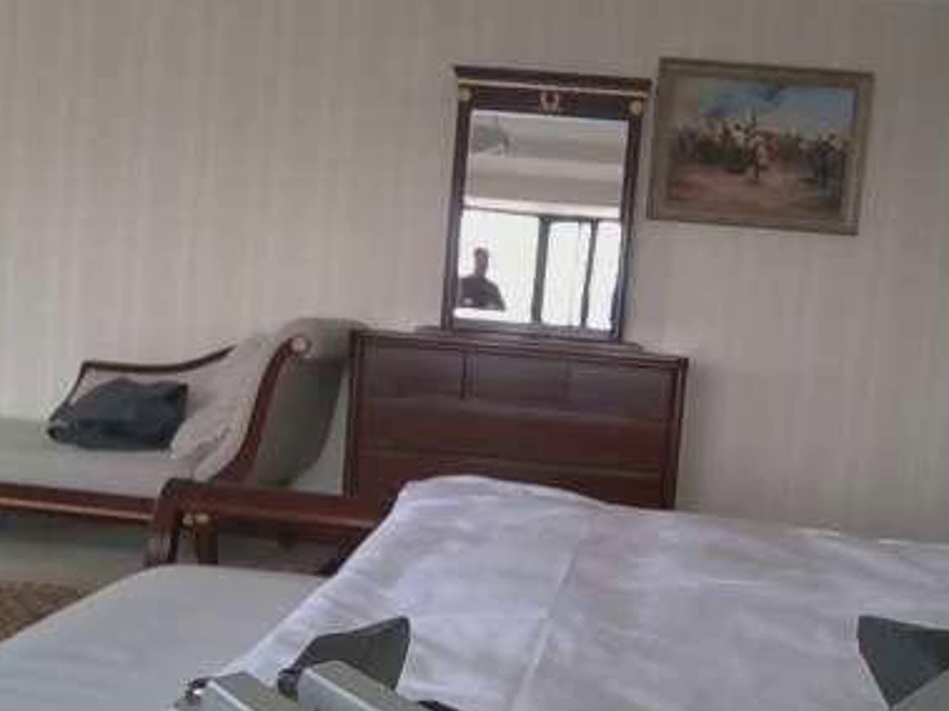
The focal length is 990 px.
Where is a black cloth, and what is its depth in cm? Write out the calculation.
Location: (131, 416)
Opposite edges: (53, 414), (184, 414)
Span in pixels = 184 - 53 = 131 px
Actual span: about 43.3 cm
Depth = focal length * actual span / span in pixels = 990 * 43.3 / 131 = 327.2 cm
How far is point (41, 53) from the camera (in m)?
3.79
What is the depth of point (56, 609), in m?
2.81
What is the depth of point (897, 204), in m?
3.70
